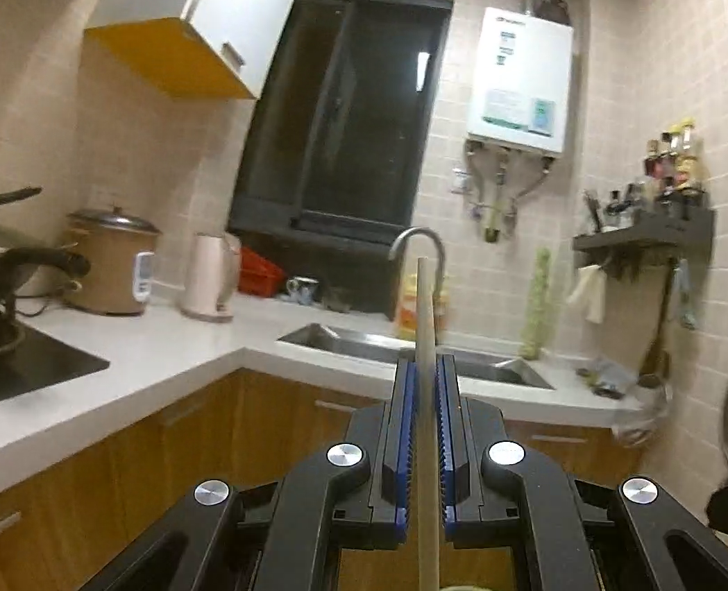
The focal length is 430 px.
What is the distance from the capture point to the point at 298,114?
160.1cm

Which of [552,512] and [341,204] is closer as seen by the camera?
[552,512]

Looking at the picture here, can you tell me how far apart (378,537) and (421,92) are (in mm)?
1673

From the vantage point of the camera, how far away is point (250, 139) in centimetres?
163.5

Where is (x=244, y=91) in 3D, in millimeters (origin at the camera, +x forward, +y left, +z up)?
(1201, 395, 626)

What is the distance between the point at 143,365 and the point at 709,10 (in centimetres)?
157.0

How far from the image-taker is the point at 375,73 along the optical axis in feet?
5.041

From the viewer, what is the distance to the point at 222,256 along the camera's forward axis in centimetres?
113.5

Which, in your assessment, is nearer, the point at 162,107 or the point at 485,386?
the point at 485,386

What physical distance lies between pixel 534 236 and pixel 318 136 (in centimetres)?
90.2

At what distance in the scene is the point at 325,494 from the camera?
0.230 ft

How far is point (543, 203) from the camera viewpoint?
4.632 feet

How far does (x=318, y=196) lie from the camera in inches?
62.77

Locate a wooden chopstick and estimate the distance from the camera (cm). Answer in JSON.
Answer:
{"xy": [426, 333], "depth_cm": 13.4}

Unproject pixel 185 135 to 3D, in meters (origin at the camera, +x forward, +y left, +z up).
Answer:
(1.319, 0.636, 0.534)

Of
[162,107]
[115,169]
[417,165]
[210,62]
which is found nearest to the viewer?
[210,62]

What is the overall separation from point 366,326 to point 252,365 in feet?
1.906

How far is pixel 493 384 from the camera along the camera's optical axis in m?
0.989
